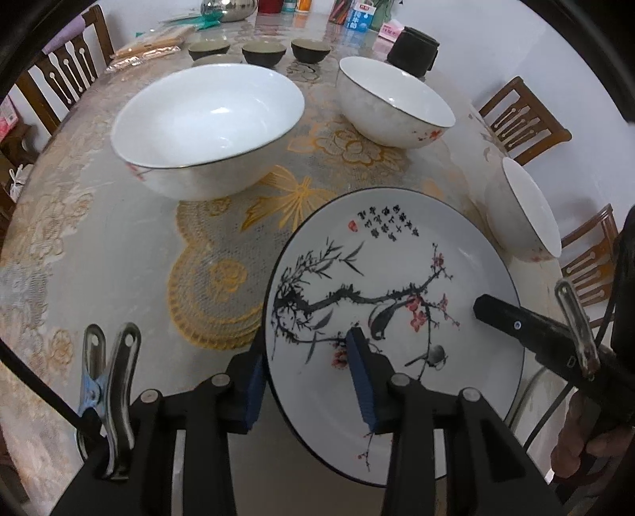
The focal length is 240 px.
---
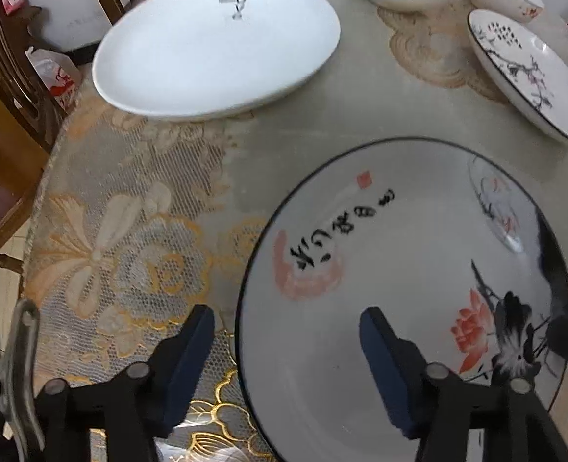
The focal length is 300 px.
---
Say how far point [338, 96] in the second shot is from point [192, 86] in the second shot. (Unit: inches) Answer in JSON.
{"answer_in": 3.9}
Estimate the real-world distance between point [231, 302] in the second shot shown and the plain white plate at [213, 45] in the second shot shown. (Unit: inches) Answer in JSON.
{"answer_in": 7.3}
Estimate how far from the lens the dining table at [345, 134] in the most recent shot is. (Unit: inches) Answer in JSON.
{"answer_in": 6.8}
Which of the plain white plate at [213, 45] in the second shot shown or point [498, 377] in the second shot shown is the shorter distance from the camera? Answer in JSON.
{"answer": "point [498, 377] in the second shot shown"}
